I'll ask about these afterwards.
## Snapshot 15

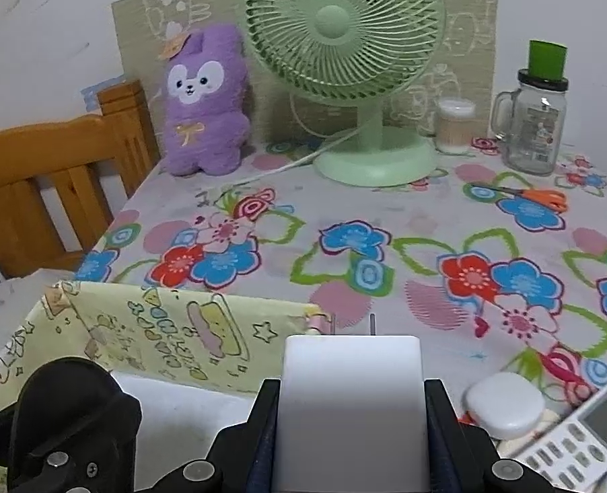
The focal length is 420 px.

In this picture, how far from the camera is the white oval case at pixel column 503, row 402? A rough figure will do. ~0.22 metres
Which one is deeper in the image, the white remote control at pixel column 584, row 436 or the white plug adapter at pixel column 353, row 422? The white remote control
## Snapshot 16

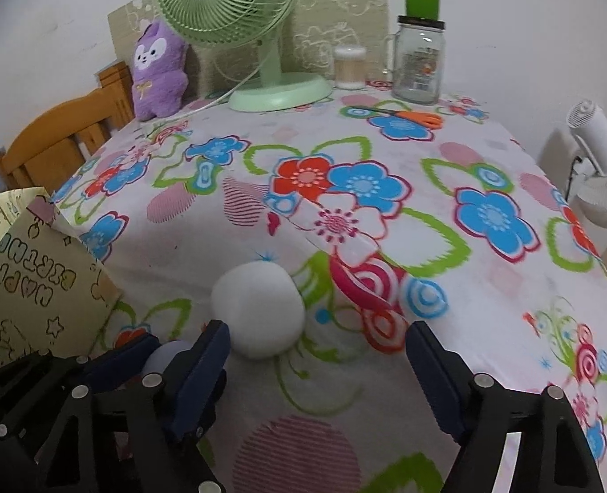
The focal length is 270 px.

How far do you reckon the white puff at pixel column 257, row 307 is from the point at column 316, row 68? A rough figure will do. ~0.50 metres
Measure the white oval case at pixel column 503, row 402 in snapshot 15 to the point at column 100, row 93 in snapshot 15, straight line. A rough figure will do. ~0.68 metres
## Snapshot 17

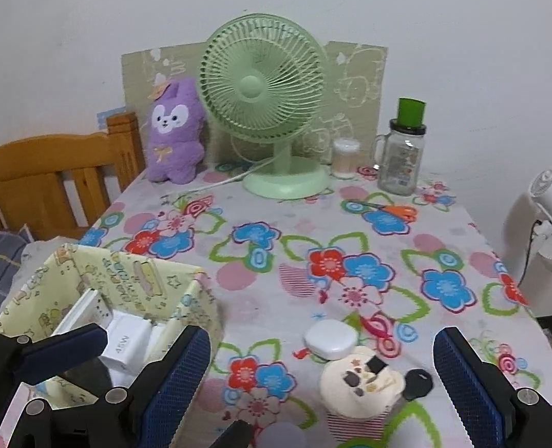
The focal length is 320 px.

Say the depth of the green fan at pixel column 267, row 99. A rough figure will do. ~0.45 metres
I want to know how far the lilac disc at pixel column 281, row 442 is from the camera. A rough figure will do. ~0.22 metres
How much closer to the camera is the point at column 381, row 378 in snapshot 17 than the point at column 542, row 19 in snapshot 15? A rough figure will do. 0.24 metres
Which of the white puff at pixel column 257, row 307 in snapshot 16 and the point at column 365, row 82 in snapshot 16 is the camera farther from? The point at column 365, row 82 in snapshot 16
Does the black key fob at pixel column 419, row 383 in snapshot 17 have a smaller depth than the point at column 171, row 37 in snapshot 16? Yep
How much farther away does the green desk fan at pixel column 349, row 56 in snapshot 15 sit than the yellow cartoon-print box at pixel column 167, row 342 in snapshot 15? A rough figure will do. ~0.13 metres
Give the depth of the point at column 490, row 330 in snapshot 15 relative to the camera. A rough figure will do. ~0.30 metres
